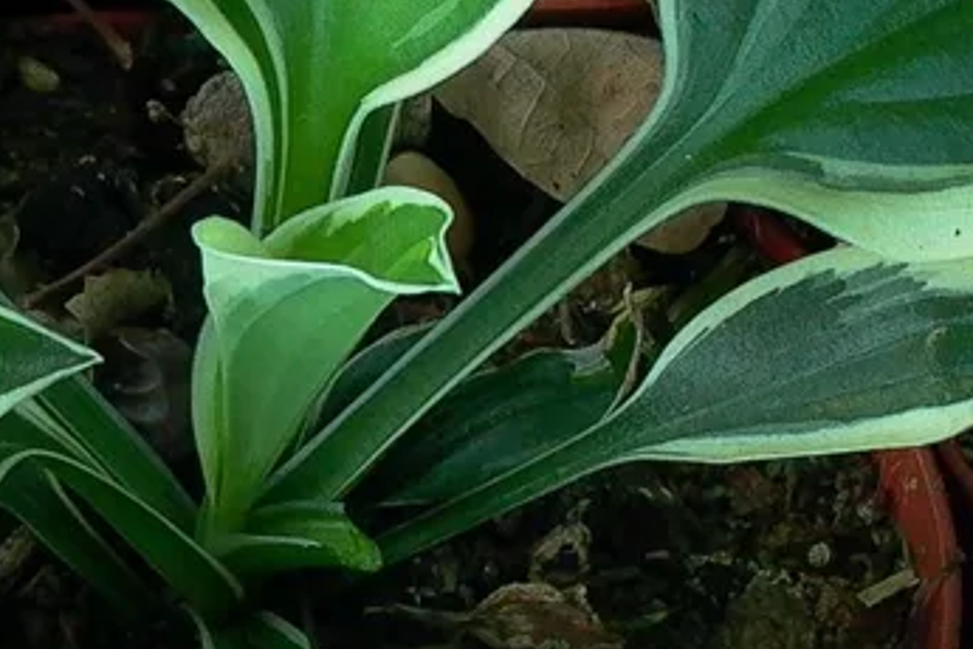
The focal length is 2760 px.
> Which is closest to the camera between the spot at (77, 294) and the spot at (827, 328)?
the spot at (827, 328)
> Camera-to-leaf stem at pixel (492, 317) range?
~0.352 m
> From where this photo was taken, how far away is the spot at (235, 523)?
~0.371 m
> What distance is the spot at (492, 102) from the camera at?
~0.423 m
